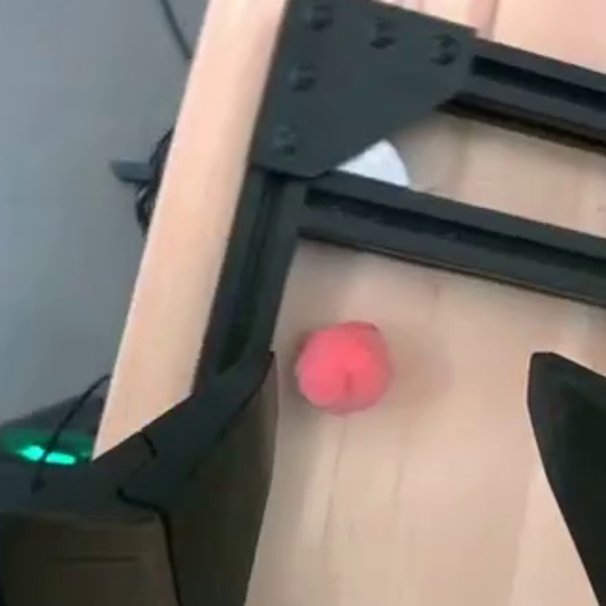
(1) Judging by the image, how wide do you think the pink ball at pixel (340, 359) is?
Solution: ~2.8 cm
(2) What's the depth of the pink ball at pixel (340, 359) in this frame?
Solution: ~18.4 cm
